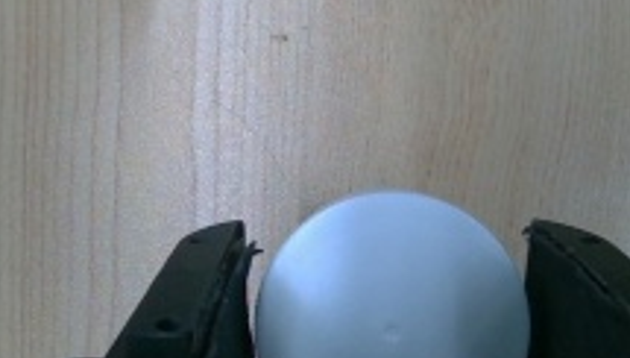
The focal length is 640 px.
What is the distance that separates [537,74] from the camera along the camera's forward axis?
0.14 m

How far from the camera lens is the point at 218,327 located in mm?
80

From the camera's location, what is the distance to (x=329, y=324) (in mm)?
86

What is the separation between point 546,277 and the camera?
0.297ft

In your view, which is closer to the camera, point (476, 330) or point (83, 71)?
point (476, 330)

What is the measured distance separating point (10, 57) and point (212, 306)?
101mm

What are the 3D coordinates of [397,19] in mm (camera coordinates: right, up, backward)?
(18, 35, -145)

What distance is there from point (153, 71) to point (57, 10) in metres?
0.03

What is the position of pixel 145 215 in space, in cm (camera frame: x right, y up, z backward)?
(-3.9, -0.9, -14.8)

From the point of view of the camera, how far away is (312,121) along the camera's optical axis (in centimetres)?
14.6

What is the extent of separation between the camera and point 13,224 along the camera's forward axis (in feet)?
0.49

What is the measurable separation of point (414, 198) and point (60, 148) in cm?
9.6

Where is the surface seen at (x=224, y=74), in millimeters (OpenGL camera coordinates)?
(-21, 23, -147)

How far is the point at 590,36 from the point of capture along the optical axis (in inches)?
5.61

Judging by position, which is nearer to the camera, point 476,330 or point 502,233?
point 476,330

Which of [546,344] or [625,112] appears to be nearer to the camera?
[546,344]

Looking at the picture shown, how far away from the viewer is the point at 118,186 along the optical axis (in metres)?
0.15

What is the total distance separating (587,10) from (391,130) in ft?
0.17

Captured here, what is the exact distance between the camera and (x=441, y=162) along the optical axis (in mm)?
144

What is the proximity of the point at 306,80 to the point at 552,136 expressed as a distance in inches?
2.22

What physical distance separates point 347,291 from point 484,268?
19 millimetres
